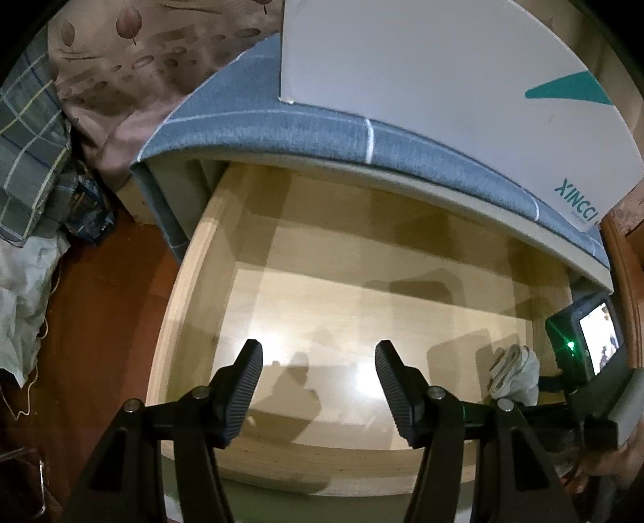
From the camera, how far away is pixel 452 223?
0.276m

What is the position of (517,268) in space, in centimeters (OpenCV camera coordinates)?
(28.3, -1.1, 26.8)

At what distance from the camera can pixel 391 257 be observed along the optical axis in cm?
24.6

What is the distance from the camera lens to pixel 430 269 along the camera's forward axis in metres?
0.246

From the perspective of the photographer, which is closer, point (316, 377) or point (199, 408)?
point (199, 408)

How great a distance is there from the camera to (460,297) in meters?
0.239

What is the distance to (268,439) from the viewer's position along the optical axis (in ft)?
0.555

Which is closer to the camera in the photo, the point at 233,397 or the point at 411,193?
the point at 233,397

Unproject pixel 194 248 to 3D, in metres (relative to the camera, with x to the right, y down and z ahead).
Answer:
(-0.082, -0.019, 0.148)

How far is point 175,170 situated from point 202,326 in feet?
0.359

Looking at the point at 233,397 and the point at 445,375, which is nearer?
the point at 233,397

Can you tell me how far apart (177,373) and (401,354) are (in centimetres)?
18.4

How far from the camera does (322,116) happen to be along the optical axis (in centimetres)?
10.8

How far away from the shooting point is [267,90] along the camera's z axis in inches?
4.96

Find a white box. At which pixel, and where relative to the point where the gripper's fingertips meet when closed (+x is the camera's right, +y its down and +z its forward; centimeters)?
(442, 81), offset (6.4, -13.5, -4.5)

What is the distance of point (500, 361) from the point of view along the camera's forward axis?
0.211 meters

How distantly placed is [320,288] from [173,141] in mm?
168

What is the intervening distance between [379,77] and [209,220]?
0.140 m
